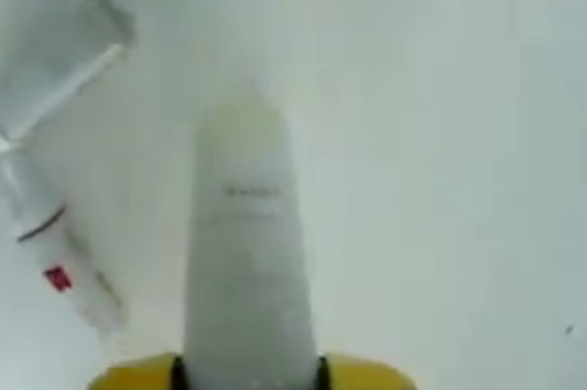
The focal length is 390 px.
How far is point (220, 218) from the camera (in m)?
0.130
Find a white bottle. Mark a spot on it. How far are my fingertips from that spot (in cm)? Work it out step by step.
Where the fingertips would meet: at (286, 343), depth ≈ 12.8 cm
White bottle: at (248, 336), depth ≈ 10.3 cm
Ahead = object depth - fingertip depth = 10.3 - 12.8 = -2.5 cm
Right of the fingertips ≈ -1.3 cm
Down from the fingertips ≈ -1.3 cm
Straight-line distance = √(ahead² + right² + down²) = √((-2.5)² + (-1.3)² + (-1.3)²) = 3.1 cm
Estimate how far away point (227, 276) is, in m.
0.116
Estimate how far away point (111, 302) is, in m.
0.224
